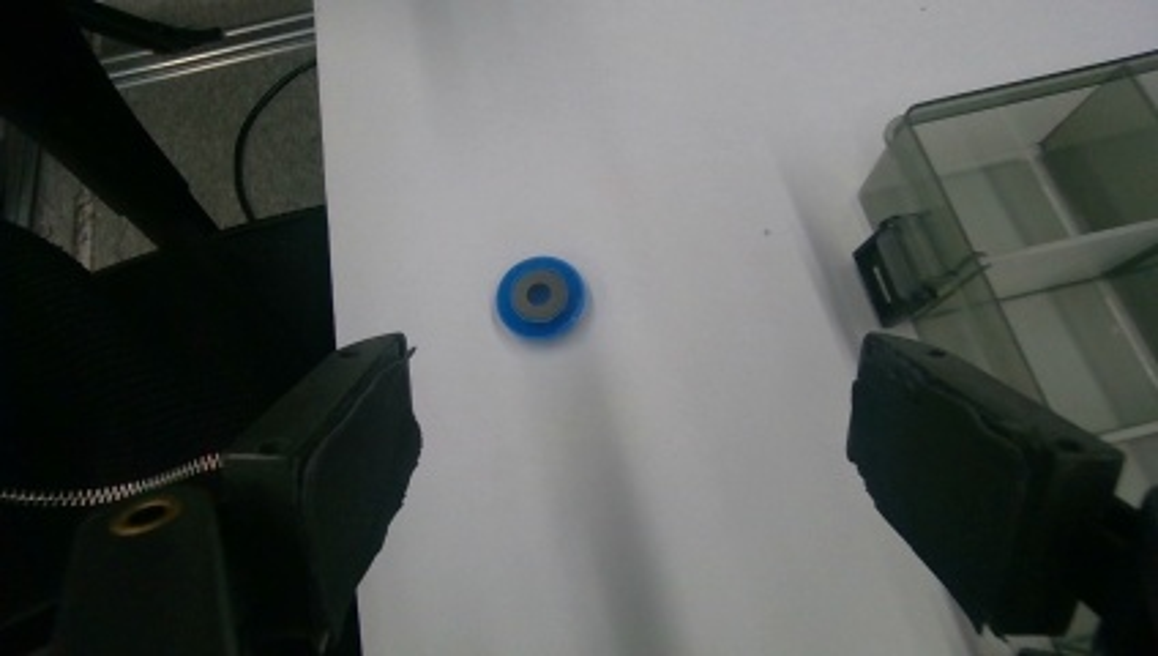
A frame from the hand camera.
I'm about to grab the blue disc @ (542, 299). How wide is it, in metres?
I'd say 0.028 m.

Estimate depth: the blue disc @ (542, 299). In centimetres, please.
That's 19.5 cm.

